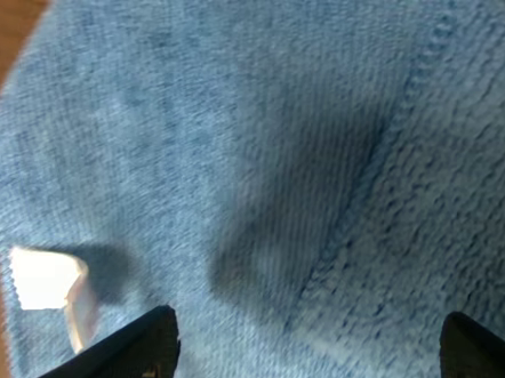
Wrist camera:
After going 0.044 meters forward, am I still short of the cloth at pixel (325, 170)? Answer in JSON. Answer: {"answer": false}
